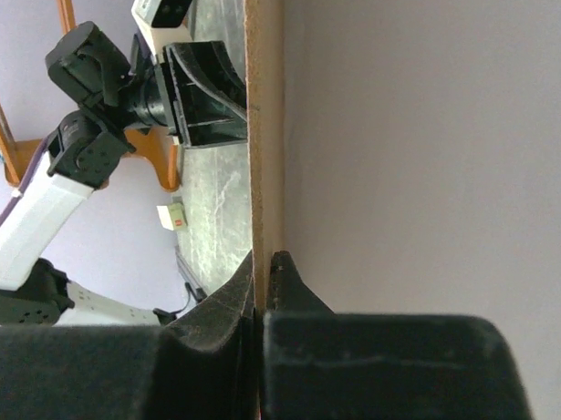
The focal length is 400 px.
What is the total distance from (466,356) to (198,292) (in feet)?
2.942

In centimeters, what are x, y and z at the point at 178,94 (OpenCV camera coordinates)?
(-9.8, -11.1, 38.0)

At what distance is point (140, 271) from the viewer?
102.0cm

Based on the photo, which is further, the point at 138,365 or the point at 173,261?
the point at 173,261

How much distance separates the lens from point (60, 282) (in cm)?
58.2

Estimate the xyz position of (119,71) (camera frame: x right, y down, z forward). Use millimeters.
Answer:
(-165, -143, 408)

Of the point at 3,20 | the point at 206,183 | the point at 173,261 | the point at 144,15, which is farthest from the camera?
the point at 173,261

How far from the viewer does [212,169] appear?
0.629m

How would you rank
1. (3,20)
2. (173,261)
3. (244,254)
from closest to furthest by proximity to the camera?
(244,254) < (3,20) < (173,261)

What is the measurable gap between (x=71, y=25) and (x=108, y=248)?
1.669 ft

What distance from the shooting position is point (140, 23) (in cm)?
38.3

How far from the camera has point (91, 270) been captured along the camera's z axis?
0.954 meters

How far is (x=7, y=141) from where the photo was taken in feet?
2.280

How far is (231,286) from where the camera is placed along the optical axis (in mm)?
104

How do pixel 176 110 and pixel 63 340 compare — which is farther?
pixel 176 110

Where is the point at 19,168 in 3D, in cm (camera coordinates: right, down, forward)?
(-48.7, -7.8, 74.1)

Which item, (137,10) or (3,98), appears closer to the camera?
(137,10)

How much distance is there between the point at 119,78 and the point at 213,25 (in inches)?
6.15

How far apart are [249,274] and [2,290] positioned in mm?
515

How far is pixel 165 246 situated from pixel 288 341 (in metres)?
1.049

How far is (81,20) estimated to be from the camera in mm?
784

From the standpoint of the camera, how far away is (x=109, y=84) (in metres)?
0.400
